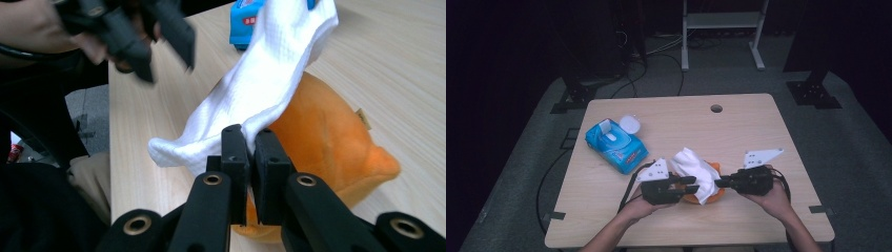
Say the depth of the surface at x=256, y=123. (Unit: cm)
Answer: 9.8 centimeters
Estimate the distance that separates the toy at x=327, y=131 and the wipe at x=263, y=79. (Unit: cm)
Answer: 4.3 centimeters
Distance, the surface at x=228, y=11 to the surface at x=256, y=123 in cm?
Answer: 47.5 centimeters
